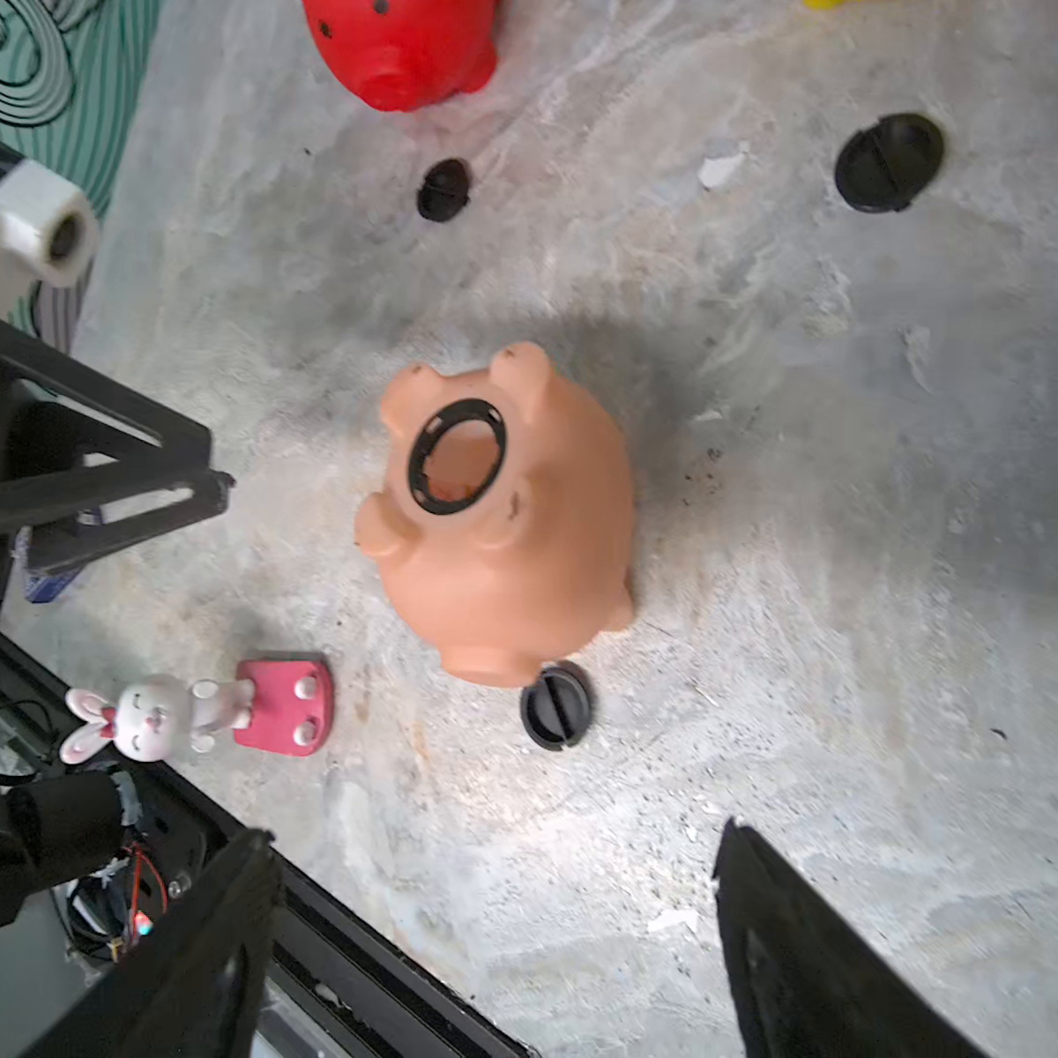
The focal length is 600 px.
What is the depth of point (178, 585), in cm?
42.5
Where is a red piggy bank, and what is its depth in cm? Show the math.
Pixel: (409, 53)
Endpoints: (322, 55), (495, 55)
Size in pixels = 495 - 322 = 173 px
Actual size: about 9.7 cm
Distance = focal length * actual size / size in pixels = 600 * 9.7 / 173 = 33.6 cm
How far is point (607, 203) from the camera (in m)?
0.315
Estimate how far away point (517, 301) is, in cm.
33.0
